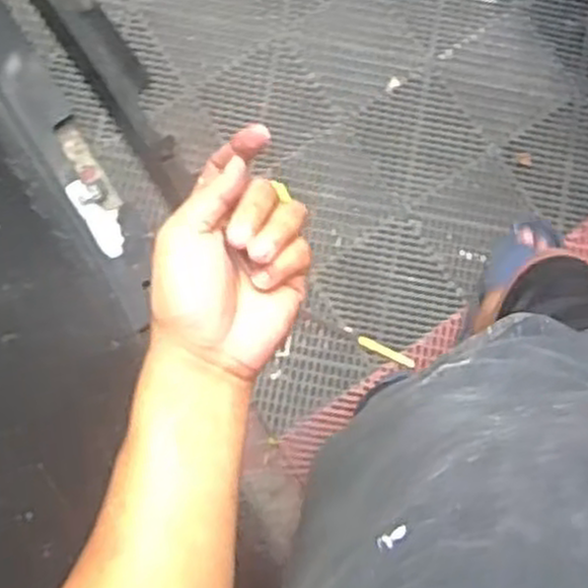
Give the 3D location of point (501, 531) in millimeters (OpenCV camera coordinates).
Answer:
(92, 101, 362)

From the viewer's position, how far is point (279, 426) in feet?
4.84

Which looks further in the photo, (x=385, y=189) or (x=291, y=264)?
(x=385, y=189)

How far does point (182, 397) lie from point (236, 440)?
0.04 metres

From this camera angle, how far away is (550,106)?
56.77 inches

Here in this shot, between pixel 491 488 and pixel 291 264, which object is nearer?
pixel 491 488

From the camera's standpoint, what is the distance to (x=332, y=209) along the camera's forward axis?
1.47 meters

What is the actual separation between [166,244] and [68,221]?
103.1 cm

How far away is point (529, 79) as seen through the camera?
56.92 inches

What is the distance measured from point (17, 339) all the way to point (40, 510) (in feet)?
0.79

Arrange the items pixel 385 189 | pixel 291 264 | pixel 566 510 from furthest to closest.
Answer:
pixel 385 189 → pixel 291 264 → pixel 566 510

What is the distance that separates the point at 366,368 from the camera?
146.6 cm

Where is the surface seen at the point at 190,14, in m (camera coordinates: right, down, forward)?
(-0.199, -0.536, 1.486)

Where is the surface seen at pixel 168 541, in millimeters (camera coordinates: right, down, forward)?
(-64, 127, 461)

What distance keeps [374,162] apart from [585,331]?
0.86 m

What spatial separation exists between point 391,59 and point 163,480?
3.793 feet

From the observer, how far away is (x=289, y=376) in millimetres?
1478

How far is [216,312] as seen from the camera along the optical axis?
47.3cm

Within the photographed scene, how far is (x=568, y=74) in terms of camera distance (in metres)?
1.44

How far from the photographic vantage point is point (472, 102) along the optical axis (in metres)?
1.45

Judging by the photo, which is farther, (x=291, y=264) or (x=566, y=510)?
(x=291, y=264)

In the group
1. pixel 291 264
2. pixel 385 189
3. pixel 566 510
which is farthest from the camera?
pixel 385 189

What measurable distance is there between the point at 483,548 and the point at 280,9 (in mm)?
1296
